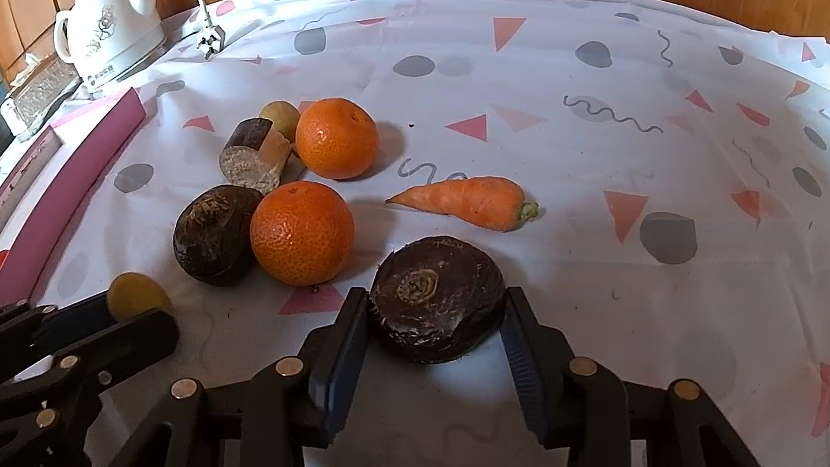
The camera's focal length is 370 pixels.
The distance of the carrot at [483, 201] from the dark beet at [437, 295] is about 0.046m.
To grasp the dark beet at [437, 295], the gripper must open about 0.041m.
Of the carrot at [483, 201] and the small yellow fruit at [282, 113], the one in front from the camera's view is the carrot.
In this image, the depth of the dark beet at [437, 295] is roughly 0.105m.
